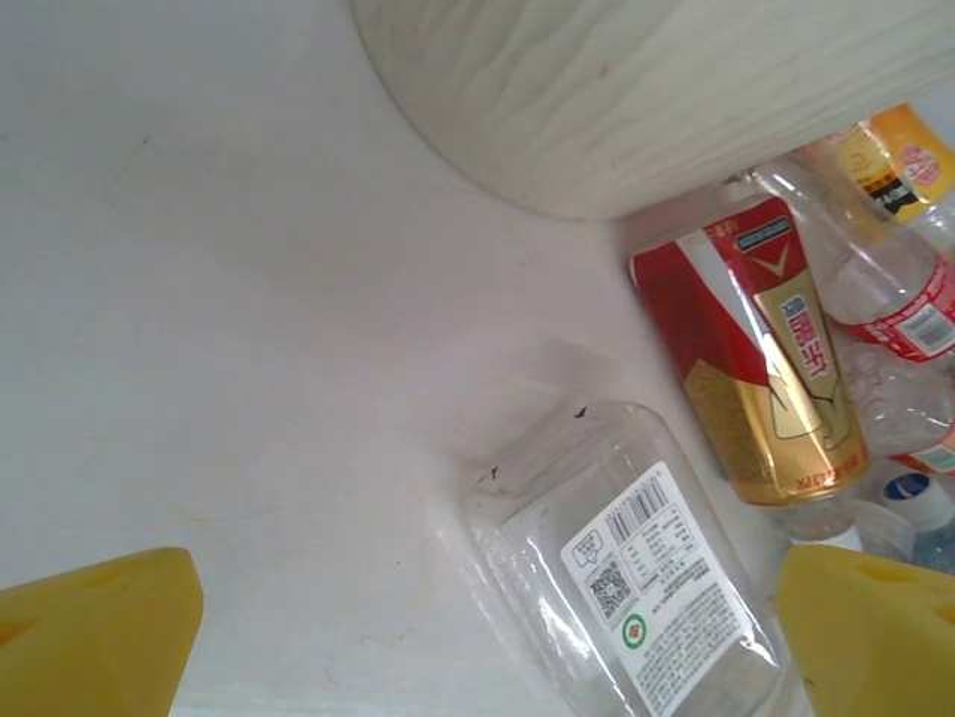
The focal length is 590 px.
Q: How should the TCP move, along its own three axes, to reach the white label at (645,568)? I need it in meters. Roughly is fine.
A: 0.06 meters right, 0.10 meters down, 0.10 meters forward
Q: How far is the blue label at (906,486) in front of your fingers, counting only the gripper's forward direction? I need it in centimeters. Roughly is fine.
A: 21 centimeters
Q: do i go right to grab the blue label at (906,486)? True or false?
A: true
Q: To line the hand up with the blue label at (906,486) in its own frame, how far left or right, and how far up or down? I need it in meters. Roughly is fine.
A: 0.25 meters right, 0.14 meters down
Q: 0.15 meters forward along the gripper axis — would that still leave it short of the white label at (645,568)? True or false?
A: false
